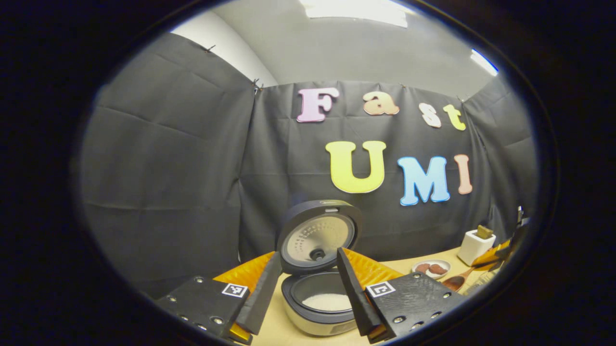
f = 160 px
lens-to-pixel <302, 214> distance - 31.2 cm.
camera range to pixel <309, 231> - 35.0 cm.
pixel <364, 77> depth beyond pixel <429, 123> - 115.2 cm.
pixel <391, 191> camera depth - 76.3 cm.
Distance (pixel <302, 214>, pixel <309, 231>) - 7.5 cm.
